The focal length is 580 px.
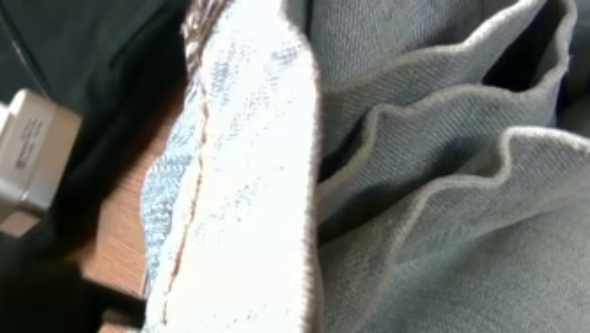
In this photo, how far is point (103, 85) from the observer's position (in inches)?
12.60

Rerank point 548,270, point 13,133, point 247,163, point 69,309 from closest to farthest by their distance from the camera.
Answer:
point 247,163, point 69,309, point 13,133, point 548,270

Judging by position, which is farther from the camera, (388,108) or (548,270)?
(548,270)

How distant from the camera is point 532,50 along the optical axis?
17.5 centimetres

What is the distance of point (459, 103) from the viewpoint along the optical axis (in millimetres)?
138

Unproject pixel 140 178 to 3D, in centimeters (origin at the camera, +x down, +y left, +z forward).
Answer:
(0.7, 9.1, 33.0)

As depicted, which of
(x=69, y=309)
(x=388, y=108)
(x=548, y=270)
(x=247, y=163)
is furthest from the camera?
(x=548, y=270)

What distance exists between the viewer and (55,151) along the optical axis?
19.2 cm

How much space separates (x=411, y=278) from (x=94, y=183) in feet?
0.68

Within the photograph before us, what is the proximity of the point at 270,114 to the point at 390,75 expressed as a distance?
0.06 meters

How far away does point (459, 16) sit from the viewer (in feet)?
0.54

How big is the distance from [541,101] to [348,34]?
5.3cm

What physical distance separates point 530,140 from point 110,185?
10.25 inches

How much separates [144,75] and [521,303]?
0.753ft

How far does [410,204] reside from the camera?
0.432 ft

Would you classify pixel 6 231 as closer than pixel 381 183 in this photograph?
No

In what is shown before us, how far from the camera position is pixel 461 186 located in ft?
0.44

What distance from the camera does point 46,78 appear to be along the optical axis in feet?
1.17

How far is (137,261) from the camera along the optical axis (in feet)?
0.99

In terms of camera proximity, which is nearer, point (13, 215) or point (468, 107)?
point (468, 107)

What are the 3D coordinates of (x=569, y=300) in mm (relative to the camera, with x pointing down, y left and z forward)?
(44, -89, 199)

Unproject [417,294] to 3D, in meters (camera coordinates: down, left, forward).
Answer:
(0.045, -0.042, 0.204)

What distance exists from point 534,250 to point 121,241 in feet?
0.69
